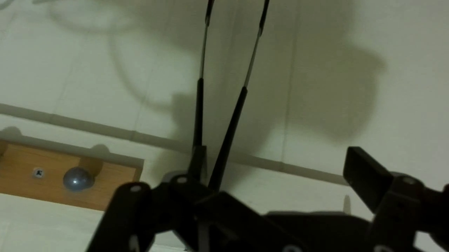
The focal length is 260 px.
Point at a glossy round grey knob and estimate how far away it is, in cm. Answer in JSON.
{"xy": [78, 179], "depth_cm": 19.7}
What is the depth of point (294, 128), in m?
0.312
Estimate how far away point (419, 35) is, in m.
0.386
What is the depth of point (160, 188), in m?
0.116
